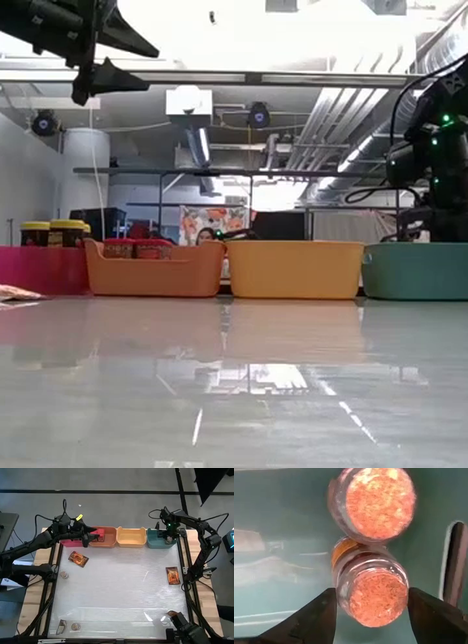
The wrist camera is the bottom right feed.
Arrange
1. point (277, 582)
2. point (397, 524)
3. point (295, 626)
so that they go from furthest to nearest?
1. point (277, 582)
2. point (397, 524)
3. point (295, 626)

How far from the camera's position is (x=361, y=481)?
3.16 inches

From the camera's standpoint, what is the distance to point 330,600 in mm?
87

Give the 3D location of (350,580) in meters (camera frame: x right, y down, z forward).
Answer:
(0.000, 0.011, 0.095)

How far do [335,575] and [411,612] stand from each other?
0.142 ft

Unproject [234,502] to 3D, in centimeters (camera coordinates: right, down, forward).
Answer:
(-7.5, -3.4, 13.3)

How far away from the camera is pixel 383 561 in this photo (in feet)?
0.323

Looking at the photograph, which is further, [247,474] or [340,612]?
[340,612]

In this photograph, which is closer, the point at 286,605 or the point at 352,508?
the point at 352,508

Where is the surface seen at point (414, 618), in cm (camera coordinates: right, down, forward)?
(3.0, 2.9, 9.5)

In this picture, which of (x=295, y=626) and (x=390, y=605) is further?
(x=390, y=605)

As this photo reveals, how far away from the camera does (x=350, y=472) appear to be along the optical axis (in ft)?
0.268

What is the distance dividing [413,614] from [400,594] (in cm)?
1.1

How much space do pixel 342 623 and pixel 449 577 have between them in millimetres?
99

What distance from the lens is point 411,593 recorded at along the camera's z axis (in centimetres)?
10.0

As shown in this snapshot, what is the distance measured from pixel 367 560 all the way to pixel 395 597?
22 mm

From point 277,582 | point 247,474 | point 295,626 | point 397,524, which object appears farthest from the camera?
point 277,582

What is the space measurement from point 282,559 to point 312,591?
3.4 cm

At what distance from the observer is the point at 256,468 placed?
0.128 metres

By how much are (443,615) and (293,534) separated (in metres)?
0.110

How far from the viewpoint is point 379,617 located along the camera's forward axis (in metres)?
0.099

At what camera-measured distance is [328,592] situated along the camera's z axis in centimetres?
9.6

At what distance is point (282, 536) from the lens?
0.144 metres
